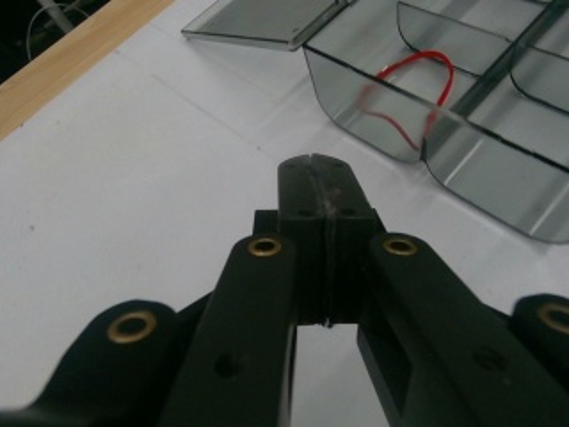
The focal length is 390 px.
What distance separates the surface at (x=440, y=285) from the camera? In centimeters, please. Roughly is fine.
7
Answer this for the image: the surface at (x=31, y=180) closer to the camera than the surface at (x=24, y=330)? Write 1 for yes and 0 for no.
0
Is it the surface at (x=354, y=91) or the surface at (x=329, y=349) that's closer to the camera?
surface at (x=329, y=349)
Where along the depth axis is the surface at (x=448, y=100), counting from the camera? In centimeters, please. Roughly is fine.
18
Camera-to-surface at (x=89, y=308) range? In centimeters, please. Roughly is fine.
18
